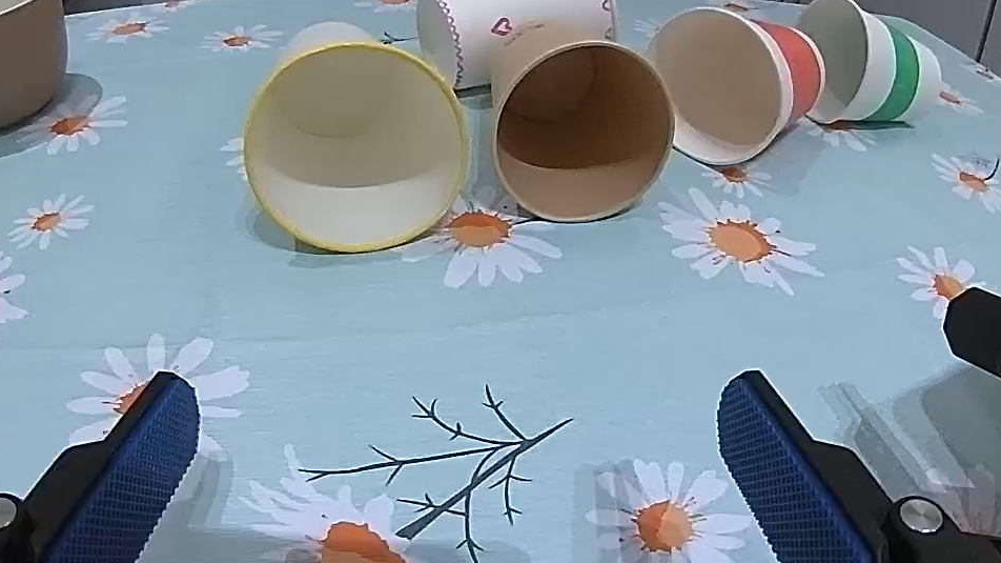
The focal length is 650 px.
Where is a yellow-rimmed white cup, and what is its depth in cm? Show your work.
Position in the image: (356, 147)
Edges: (243, 165), (468, 126)
Size in pixels = √((468 - 243)² + (165 - 126)²) = 228 px
Actual size ≈ 7.6 cm
Distance from the camera = focal length · actual size / size in pixels = 650 · 7.6 / 228 = 21.7 cm
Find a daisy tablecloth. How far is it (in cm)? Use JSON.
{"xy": [456, 309], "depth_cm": 20.7}
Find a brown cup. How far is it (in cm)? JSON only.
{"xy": [584, 133], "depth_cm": 28.5}
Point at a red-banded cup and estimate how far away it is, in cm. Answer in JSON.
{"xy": [735, 96], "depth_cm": 27.6}
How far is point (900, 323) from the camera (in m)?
0.201
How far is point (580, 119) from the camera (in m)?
0.290
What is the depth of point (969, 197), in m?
0.281
